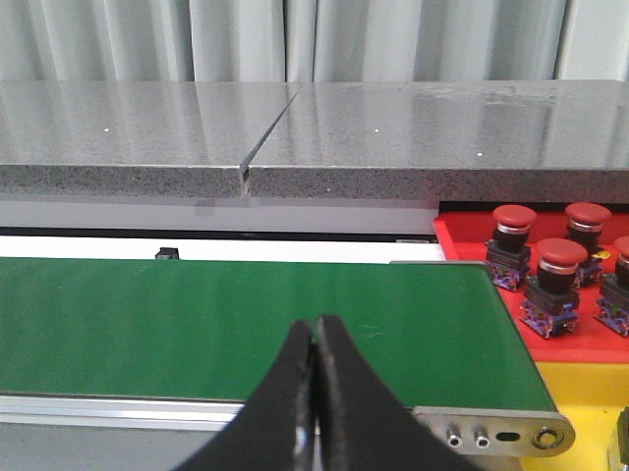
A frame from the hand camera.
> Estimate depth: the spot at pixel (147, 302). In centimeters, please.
The depth of the spot at pixel (147, 302) is 34.0 cm.
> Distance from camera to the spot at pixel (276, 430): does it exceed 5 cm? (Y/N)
Y
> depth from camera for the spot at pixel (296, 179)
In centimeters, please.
From the lens, the spot at pixel (296, 179) is about 53.6 cm away.
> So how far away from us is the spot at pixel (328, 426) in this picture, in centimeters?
The camera sees the spot at pixel (328, 426) at a depth of 7.9 cm.
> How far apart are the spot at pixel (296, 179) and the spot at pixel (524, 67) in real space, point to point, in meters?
The straight-line distance between the spot at pixel (296, 179) and the spot at pixel (524, 67) is 0.781 m.
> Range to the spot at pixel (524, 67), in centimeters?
Relative to the camera, the spot at pixel (524, 67) sits at a depth of 107.3 cm.
